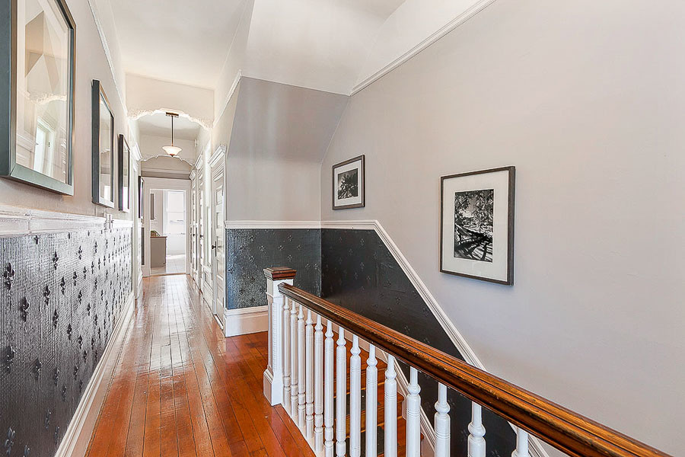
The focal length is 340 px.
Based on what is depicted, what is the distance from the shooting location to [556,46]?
1556 millimetres

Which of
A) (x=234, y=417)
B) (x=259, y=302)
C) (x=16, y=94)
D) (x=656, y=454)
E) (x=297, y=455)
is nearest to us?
(x=656, y=454)

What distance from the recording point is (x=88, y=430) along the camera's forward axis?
1.86 metres

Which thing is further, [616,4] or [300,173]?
[300,173]

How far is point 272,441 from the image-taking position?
194 cm

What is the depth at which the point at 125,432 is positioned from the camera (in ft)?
6.56

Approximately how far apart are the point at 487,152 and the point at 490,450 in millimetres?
1644

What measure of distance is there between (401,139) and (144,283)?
20.5 feet

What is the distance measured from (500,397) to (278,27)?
2.78 metres

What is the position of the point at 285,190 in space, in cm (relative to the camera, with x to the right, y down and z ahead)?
(-65, -42, 384)

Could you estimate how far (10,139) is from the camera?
88 cm

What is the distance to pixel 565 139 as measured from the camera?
1.52 metres

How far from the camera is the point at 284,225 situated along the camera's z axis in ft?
12.6

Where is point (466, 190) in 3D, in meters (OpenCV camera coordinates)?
(0.72, -0.22, 1.97)

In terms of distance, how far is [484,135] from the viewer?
190 centimetres

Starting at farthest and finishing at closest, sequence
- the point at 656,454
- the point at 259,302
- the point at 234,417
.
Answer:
the point at 259,302
the point at 234,417
the point at 656,454

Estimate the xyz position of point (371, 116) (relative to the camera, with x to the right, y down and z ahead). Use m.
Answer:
(0.25, -0.97, 2.93)

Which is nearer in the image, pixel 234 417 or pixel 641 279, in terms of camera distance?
pixel 641 279

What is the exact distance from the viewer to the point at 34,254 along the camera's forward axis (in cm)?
107

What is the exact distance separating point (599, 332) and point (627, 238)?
1.32 ft

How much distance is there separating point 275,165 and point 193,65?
1383 millimetres

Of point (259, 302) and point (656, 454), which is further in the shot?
point (259, 302)

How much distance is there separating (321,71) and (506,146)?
6.11 feet
